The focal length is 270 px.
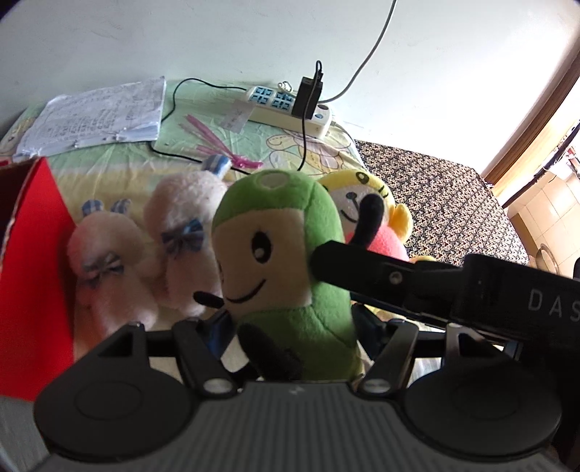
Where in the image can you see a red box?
(33, 272)

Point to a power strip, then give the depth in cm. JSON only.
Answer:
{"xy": [286, 109], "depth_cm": 44.5}

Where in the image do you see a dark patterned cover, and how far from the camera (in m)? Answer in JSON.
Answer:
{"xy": [435, 203], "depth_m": 0.703}

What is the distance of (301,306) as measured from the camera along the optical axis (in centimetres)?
11.0

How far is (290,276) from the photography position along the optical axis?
11.1 cm

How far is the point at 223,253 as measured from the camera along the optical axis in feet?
0.40

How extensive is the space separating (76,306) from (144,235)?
4.57 inches

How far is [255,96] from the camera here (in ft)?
1.47

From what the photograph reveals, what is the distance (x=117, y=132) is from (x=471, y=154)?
115.7cm

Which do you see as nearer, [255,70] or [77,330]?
[77,330]

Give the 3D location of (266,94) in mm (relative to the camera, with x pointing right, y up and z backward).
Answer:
(-62, 281, -460)

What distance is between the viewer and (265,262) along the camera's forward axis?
11.4 centimetres

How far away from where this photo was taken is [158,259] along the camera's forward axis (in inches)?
8.80

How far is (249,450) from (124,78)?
66.3 cm

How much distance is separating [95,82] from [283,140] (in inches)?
18.42

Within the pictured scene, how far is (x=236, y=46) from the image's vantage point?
45.0 cm

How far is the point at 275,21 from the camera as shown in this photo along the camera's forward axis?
418 millimetres

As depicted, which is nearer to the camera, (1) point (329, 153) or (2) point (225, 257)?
(2) point (225, 257)

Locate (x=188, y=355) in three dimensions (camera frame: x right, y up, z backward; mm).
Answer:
(-34, -35, -73)

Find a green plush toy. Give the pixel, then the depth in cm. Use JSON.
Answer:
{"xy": [279, 254], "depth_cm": 11.3}

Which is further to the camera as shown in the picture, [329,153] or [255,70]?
[255,70]
